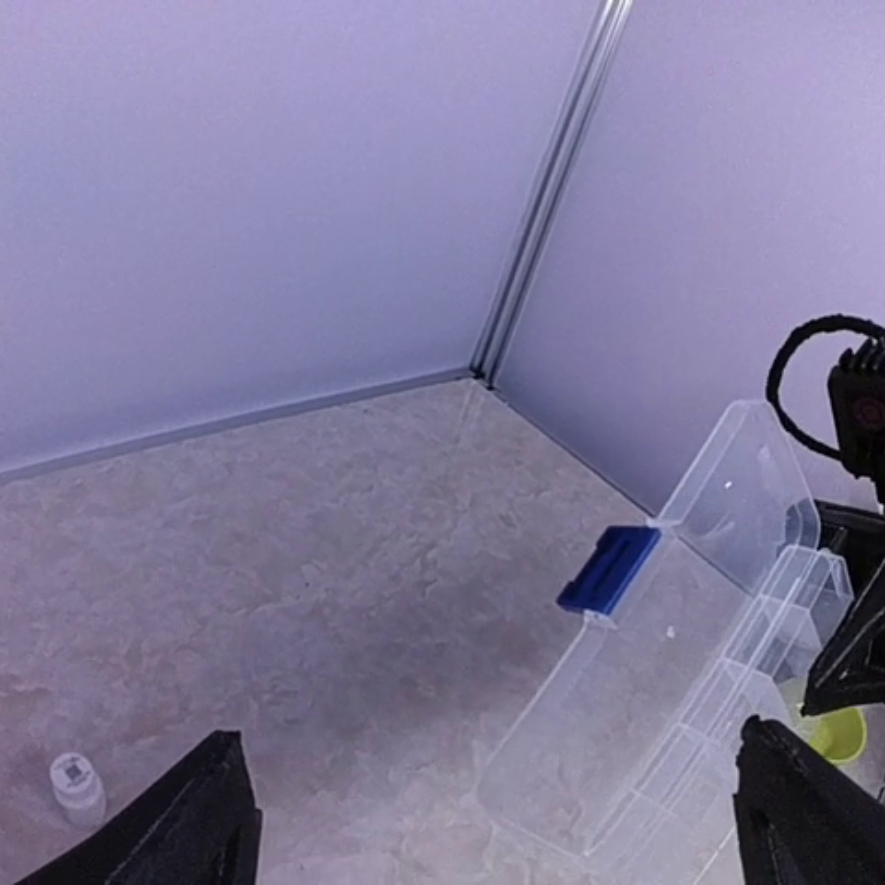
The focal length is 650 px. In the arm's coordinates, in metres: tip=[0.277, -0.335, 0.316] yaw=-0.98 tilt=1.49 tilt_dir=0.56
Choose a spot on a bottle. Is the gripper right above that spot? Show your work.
Bottle: at (76, 784)
Spot straight below the gripper: below the picture
Gap right in the picture ≈ -0.147 m
Gap up in the picture ≈ 0.081 m
Picture right, in the arm's axes = (cos(yaw), sin(yaw)) = (cos(-0.98), sin(-0.98)) = (0.557, -0.830)
Picture up, in the arm's axes = (-sin(yaw), cos(yaw)) = (0.830, 0.557)
Move = gap right * picture right + gap up * picture up = -0.147 * (0.557, -0.830) + 0.081 * (0.830, 0.557) = (-0.015, 0.167) m
Target = tip + move = (0.277, -0.335) + (-0.015, 0.167) = (0.262, -0.168) m
Length of the move = sqrt((-0.015)^2 + 0.167^2) = 0.168 m
Lined up (within 0.02 m)? 0.168 >= 0.02, so no
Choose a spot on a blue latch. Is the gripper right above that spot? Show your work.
Blue latch: at (625, 544)
Spot straight below the gripper: below the picture
Gap right in the picture ≈ 0.034 m
Gap up in the picture ≈ 0.063 m
Picture right, in the arm's axes = (cos(yaw), sin(yaw)) = (cos(-0.98), sin(-0.98)) = (0.557, -0.830)
Picture up, in the arm's axes = (-sin(yaw), cos(yaw)) = (0.830, 0.557)
Move = gap right * picture right + gap up * picture up = 0.034 * (0.557, -0.830) + 0.063 * (0.830, 0.557) = (0.071, 0.007) m
Target = tip + move = (0.277, -0.335) + (0.071, 0.007) = (0.348, -0.328) m
Length of the move = sqrt(0.071^2 + 0.007^2) = 0.071 m
Lined up (within 0.02 m)? 0.071 >= 0.02, so no
